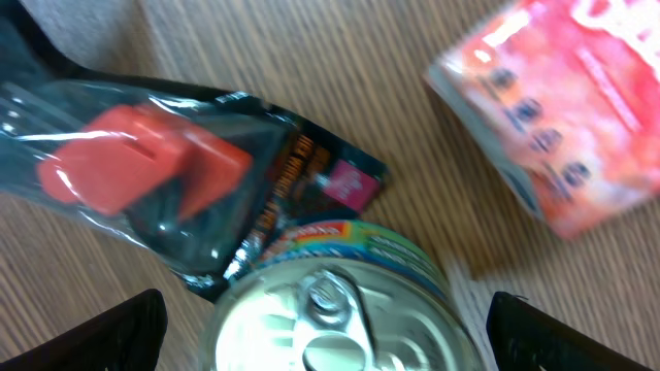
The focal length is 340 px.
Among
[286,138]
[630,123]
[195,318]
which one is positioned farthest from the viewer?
[195,318]

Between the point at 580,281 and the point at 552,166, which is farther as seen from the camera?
the point at 580,281

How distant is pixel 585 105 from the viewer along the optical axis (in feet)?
0.214

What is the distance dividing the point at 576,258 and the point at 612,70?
0.062m

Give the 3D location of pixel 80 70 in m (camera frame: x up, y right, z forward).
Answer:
(0.035, -0.075, 0.100)

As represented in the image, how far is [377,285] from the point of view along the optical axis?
0.075 meters

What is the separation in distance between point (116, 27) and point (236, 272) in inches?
3.56

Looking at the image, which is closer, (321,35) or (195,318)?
(321,35)

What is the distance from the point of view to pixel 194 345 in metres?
0.130

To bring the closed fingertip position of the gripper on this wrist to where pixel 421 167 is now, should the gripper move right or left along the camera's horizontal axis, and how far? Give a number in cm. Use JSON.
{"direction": "right", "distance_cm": 2.9}

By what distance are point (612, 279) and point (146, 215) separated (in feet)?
0.469

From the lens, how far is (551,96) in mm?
66

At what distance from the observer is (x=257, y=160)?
0.324 ft

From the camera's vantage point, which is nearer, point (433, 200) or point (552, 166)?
point (552, 166)

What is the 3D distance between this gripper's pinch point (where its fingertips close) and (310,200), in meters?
0.031

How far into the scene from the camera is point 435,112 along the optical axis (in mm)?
99

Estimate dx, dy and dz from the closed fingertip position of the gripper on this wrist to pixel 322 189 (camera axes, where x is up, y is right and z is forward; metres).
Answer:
(0.033, -0.001, 0.007)

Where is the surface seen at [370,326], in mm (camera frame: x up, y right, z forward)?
(-32, 10, 75)

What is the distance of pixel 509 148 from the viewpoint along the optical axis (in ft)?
0.237

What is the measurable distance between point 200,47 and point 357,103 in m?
0.053

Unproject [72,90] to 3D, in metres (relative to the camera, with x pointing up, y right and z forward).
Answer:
(0.027, -0.073, 0.095)

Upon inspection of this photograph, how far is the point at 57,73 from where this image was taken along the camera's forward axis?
9.5 cm

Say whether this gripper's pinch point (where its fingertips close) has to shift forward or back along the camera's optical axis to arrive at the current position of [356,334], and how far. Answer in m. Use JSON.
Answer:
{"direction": "back", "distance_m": 0.019}

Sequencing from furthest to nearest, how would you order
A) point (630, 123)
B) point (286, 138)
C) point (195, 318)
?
point (195, 318), point (286, 138), point (630, 123)

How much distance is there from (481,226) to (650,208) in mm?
46

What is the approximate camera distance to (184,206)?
101mm

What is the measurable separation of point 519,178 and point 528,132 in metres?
0.016
